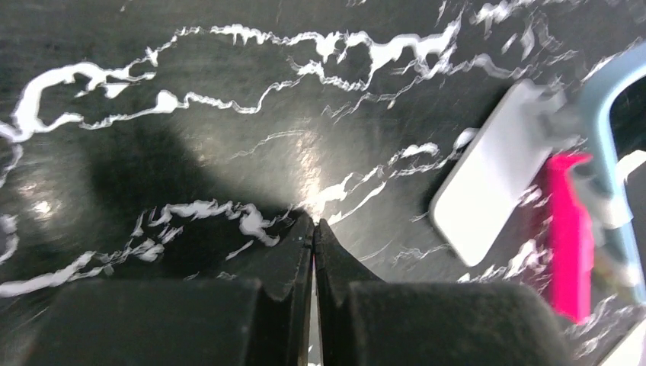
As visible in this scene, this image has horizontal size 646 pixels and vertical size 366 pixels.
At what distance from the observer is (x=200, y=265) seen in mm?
130

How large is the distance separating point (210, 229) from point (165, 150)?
0.113 feet

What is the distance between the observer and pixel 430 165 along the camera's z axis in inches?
7.33

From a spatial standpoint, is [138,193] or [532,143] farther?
[532,143]

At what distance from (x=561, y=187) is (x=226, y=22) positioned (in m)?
0.267

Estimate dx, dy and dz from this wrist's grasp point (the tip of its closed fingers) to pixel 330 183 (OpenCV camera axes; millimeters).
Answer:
(9, -19, 5)

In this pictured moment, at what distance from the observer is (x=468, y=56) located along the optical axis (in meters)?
0.185

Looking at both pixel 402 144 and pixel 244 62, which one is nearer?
pixel 244 62

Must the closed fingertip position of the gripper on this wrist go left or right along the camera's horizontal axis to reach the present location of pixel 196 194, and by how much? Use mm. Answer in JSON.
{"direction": "left", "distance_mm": 44}

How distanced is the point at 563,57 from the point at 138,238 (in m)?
0.293

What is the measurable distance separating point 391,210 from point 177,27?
0.129 meters

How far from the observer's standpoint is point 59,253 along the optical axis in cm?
10.6

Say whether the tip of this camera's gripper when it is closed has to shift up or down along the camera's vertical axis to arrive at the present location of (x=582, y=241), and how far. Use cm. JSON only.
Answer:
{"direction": "down", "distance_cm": 2.6}

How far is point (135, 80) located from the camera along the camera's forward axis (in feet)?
0.355

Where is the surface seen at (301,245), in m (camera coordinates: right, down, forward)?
(-0.005, 0.019, 0.108)

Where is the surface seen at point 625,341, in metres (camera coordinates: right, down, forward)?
(0.416, 0.209, 0.441)

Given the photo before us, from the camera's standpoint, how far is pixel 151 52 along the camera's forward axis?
10.9 cm

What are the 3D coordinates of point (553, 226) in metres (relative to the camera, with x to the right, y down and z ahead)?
(0.198, 0.033, 0.273)

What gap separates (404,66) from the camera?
0.537 ft

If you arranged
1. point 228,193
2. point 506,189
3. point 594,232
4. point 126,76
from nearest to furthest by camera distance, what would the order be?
1. point 126,76
2. point 228,193
3. point 594,232
4. point 506,189

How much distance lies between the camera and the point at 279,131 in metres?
0.137

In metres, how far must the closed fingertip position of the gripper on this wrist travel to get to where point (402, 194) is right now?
0.059

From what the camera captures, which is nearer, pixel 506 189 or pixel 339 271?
pixel 339 271

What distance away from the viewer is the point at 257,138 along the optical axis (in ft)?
0.435

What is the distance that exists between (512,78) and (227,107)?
0.185m

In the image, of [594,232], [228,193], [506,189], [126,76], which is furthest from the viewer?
[506,189]

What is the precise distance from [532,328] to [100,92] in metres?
0.123
